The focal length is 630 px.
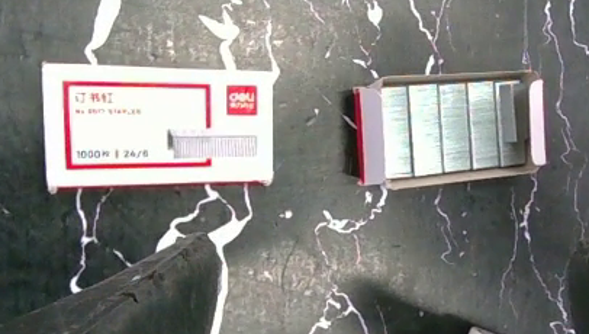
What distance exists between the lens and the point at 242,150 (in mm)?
214

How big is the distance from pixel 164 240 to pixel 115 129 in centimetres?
4.4

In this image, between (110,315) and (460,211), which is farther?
(460,211)

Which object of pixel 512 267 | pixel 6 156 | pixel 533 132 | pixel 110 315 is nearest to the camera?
pixel 110 315

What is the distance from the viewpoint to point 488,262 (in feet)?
0.845

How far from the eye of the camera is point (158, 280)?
11.9 centimetres

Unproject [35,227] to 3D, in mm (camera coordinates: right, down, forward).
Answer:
(-81, 19, 216)

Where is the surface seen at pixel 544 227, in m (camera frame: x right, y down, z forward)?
(0.110, 0.027, 0.263)

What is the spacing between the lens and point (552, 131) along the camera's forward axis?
260 millimetres

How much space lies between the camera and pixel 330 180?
0.238 metres

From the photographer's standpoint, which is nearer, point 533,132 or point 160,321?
point 160,321

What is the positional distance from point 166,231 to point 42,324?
12.8cm

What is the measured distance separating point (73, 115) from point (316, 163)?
0.273 ft

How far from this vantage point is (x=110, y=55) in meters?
0.217

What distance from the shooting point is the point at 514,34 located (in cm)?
25.2

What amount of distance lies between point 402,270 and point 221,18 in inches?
4.63

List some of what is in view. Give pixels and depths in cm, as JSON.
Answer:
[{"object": "open cardboard tray", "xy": [534, 121], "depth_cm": 24.2}]

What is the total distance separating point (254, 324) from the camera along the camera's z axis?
0.236 metres
